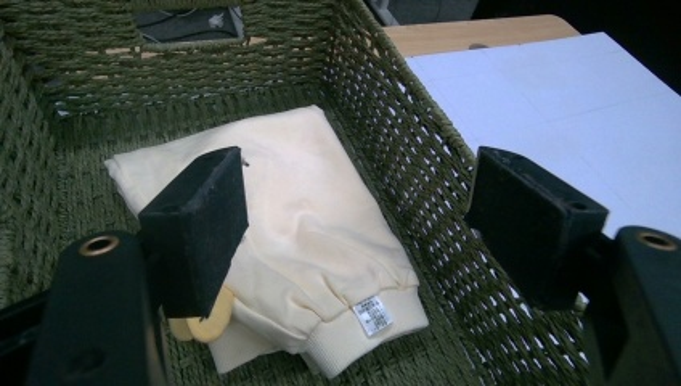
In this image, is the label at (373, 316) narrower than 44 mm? Yes
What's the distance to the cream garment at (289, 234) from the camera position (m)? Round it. About 0.25 m from the camera.
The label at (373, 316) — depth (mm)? Around 217 mm.
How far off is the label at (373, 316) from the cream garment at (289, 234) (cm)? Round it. I get 8 cm.
